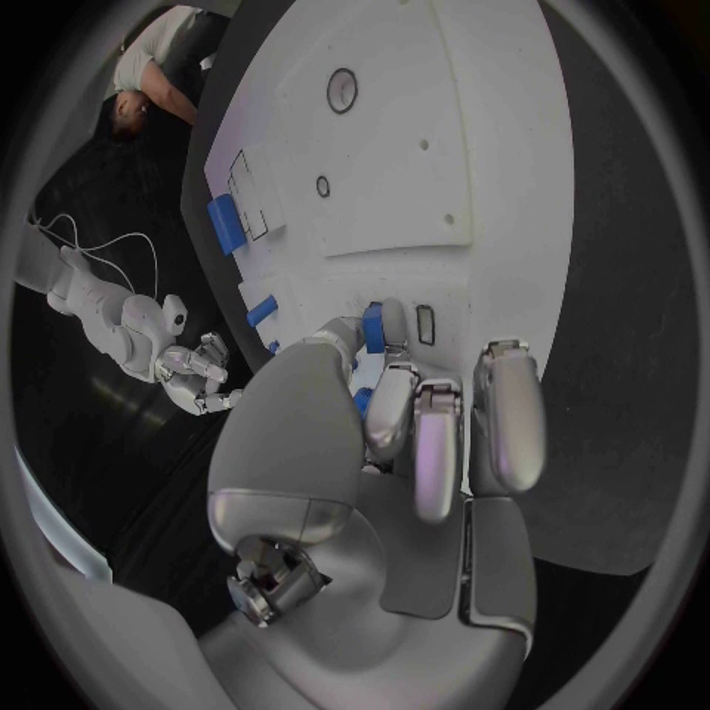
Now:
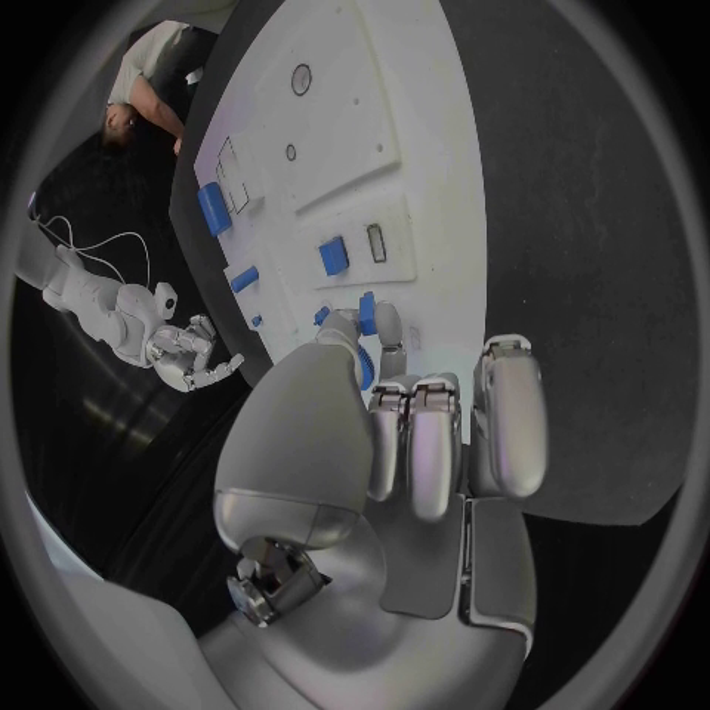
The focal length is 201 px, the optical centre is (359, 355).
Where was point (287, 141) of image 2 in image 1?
[318, 170]
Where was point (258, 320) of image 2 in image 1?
[275, 345]
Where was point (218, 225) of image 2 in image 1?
[231, 245]
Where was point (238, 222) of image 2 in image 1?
[255, 247]
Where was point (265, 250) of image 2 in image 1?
[286, 283]
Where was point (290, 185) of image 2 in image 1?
[320, 226]
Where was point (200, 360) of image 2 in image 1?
[212, 384]
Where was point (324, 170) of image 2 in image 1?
[368, 223]
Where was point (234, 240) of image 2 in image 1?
[250, 260]
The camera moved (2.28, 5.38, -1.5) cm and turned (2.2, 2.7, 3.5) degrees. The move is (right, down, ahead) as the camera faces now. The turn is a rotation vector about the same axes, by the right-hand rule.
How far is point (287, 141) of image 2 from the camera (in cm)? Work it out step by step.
Match in image 1: (318, 170)
Lens distortion: too large to triangulate
Estimated depth ≈ 12.7 cm
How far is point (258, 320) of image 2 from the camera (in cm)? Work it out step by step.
Match in image 1: (275, 345)
Lens distortion: too large to triangulate
Estimated depth ≈ 28.9 cm
